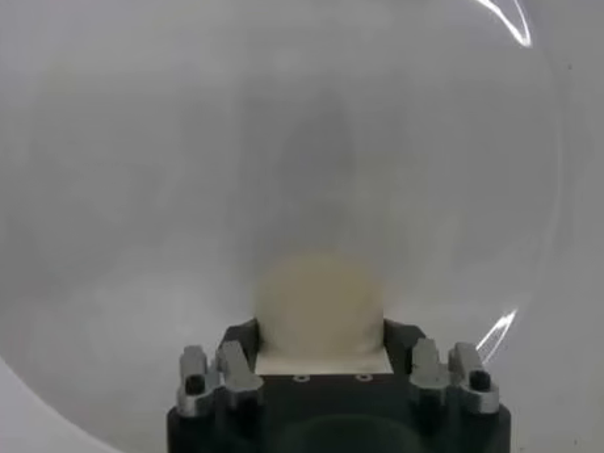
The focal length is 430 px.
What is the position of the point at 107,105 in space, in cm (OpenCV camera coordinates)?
(-9.4, -5.8, 20.9)

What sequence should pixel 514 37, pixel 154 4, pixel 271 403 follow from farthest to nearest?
pixel 514 37 → pixel 154 4 → pixel 271 403

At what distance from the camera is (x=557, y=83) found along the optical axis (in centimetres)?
26.6

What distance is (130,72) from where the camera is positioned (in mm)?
210

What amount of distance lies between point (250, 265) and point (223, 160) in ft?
0.186

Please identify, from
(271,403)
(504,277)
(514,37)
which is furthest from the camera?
(504,277)

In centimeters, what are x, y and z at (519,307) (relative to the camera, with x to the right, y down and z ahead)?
(13.6, 5.1, 26.8)

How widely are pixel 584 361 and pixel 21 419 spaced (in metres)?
0.339

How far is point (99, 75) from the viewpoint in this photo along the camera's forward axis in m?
0.206

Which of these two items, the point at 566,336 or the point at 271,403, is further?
the point at 566,336

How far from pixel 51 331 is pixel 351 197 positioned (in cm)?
16.7

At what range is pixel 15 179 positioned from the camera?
0.197 meters

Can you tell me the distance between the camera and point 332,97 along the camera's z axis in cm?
23.4

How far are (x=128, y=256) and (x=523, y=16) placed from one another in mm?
250

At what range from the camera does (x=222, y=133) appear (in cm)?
22.4

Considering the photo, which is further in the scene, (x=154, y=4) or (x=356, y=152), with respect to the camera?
(x=356, y=152)

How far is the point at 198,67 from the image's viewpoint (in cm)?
21.8

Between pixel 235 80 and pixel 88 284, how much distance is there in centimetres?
12.6

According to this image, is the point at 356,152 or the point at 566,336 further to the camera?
the point at 566,336

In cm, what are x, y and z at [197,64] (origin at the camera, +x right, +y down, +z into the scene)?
(-5.2, -8.1, 21.8)

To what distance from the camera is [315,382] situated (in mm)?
161

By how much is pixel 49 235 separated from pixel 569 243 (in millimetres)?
299

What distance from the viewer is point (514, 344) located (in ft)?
0.888
